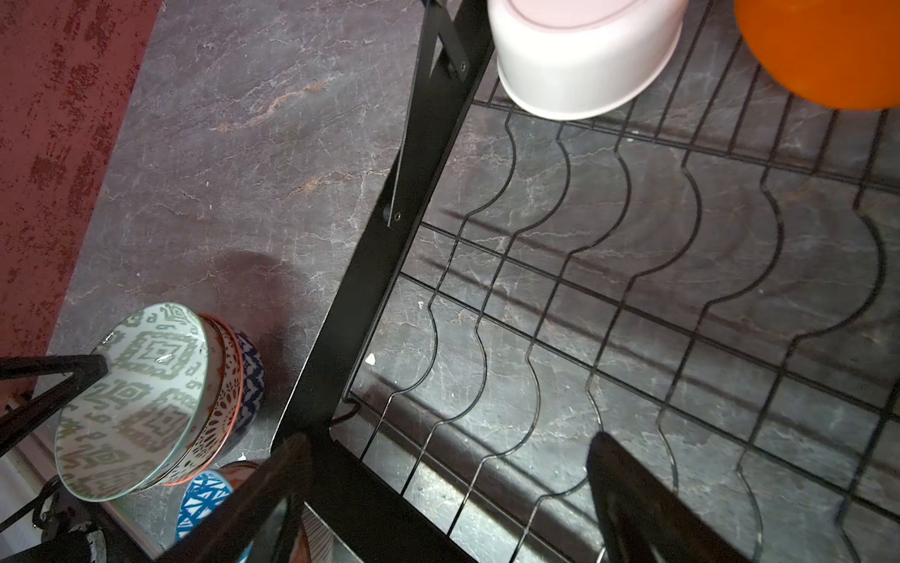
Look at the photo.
**Question:** Of the white bowl @ (580,58) and the red-and-white bowl @ (221,405), which is closer to the fingertips on the gripper?
**Answer:** The white bowl

**Question:** Which object has the smaller distance to the gripper's fingertips, the grey-green patterned bowl @ (141,395) or the dark blue patterned bowl @ (252,381)?
**Answer:** The dark blue patterned bowl

